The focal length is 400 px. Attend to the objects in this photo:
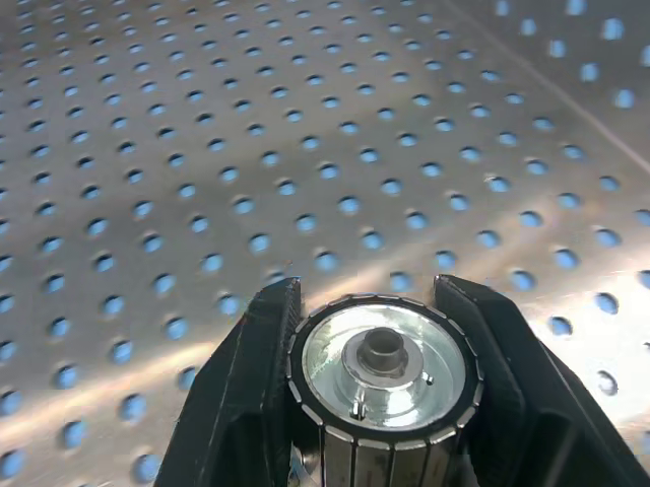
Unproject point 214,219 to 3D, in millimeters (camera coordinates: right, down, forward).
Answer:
(-38, -9, 148)

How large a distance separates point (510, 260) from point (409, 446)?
0.089 metres

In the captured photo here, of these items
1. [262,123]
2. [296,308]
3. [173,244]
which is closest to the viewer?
[296,308]

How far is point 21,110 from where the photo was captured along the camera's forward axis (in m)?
0.185

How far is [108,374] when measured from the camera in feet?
0.394

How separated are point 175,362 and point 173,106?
0.386 ft

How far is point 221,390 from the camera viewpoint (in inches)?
2.41

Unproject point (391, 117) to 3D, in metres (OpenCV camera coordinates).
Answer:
(0.031, -0.053, 0.170)

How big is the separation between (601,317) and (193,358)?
4.87 inches

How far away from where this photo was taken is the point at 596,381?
11.0 cm

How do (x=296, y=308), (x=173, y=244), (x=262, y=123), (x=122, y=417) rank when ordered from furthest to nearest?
(x=262, y=123) > (x=173, y=244) > (x=122, y=417) > (x=296, y=308)

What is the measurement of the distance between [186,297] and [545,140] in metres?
0.147

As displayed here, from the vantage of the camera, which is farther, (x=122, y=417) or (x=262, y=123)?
(x=262, y=123)

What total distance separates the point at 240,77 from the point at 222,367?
0.523ft

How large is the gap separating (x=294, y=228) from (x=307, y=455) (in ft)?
0.276

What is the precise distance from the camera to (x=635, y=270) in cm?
12.7

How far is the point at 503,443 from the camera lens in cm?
6.2

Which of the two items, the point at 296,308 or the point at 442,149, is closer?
the point at 296,308

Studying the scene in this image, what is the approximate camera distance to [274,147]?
16.5 cm

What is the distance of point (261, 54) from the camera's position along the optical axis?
196 mm

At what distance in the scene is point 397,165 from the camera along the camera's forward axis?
0.156 metres

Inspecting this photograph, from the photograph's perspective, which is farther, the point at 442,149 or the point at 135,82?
the point at 135,82

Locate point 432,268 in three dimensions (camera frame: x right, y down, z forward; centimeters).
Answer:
(3.7, 0.8, 13.2)
